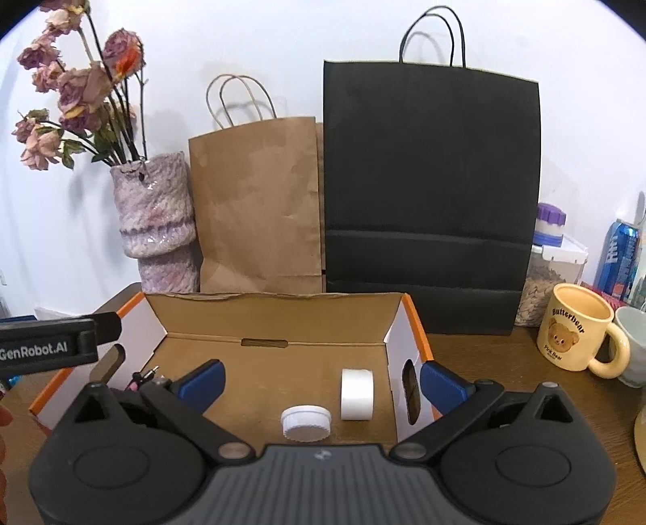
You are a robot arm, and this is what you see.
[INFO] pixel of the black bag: (x=432, y=194)
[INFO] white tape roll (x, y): (x=356, y=394)
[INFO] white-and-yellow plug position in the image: Not found
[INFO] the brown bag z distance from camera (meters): 0.390
